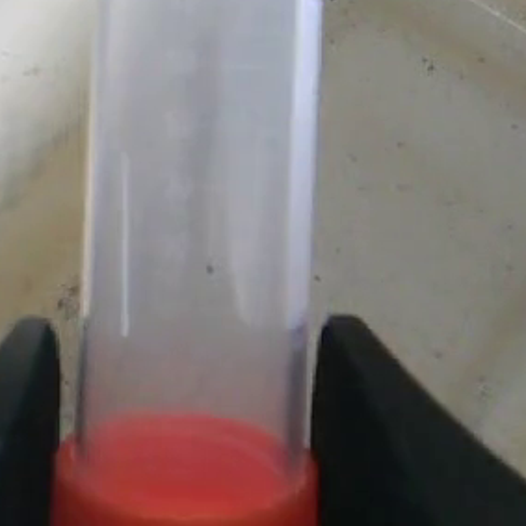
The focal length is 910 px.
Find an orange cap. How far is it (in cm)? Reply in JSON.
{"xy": [188, 517], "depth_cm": 9.8}
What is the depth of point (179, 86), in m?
0.11
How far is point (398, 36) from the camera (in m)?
0.31
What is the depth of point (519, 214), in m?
0.29
